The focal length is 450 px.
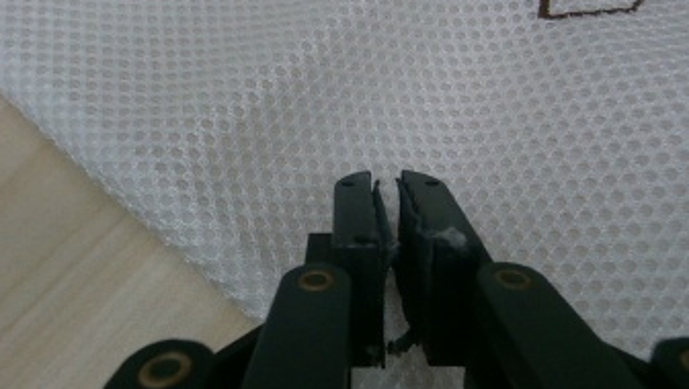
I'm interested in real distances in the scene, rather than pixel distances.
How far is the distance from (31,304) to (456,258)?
0.350 ft

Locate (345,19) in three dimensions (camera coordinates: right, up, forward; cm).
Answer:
(0.0, 5.2, 13.0)

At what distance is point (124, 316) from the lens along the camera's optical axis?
11.4 cm

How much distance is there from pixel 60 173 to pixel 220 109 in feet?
0.155

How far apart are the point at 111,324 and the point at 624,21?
167mm

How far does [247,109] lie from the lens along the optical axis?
0.122 m

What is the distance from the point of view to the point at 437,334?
0.076m

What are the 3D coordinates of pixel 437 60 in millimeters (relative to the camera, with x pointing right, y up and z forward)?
(28, 41, 132)

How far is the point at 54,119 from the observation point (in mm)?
120

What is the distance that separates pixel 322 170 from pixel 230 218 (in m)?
0.026

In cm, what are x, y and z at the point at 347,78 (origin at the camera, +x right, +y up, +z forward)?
(0.1, 3.4, 12.8)

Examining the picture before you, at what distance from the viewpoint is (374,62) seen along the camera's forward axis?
130 mm

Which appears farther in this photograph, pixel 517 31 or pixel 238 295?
pixel 517 31

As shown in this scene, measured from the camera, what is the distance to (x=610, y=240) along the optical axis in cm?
10.8

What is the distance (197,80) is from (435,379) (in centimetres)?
9.7

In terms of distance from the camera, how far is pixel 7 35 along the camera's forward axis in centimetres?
12.7

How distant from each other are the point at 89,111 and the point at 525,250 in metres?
0.118

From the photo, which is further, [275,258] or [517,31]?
[517,31]

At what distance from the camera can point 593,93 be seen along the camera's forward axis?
12.3 centimetres

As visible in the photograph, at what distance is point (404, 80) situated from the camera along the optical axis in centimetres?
13.0
